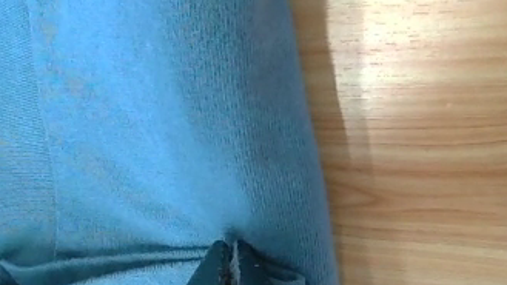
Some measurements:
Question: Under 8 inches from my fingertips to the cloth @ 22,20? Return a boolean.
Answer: True

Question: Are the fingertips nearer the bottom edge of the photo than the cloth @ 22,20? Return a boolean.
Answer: True

